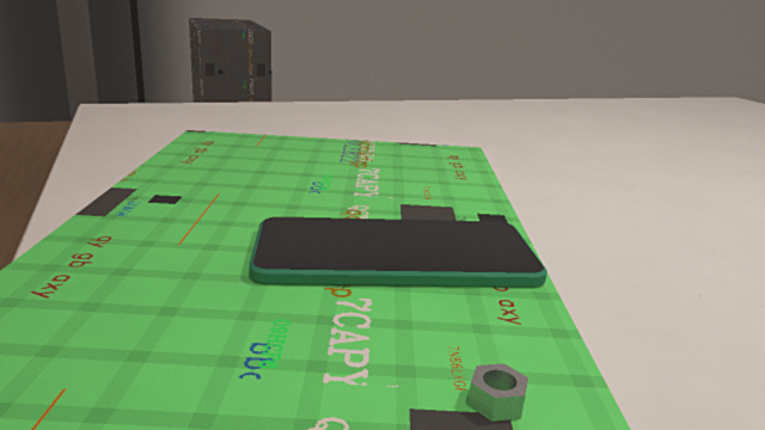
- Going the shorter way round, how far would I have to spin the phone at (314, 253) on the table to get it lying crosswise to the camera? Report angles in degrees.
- 5 degrees
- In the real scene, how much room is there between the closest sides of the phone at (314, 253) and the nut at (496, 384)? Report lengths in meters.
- 0.08 meters
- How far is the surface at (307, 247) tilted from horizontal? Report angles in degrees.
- 0 degrees
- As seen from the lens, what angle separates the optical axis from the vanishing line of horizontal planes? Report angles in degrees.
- 21 degrees
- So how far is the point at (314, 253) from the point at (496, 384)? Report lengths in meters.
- 0.12 meters
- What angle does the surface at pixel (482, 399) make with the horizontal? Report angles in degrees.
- 89 degrees
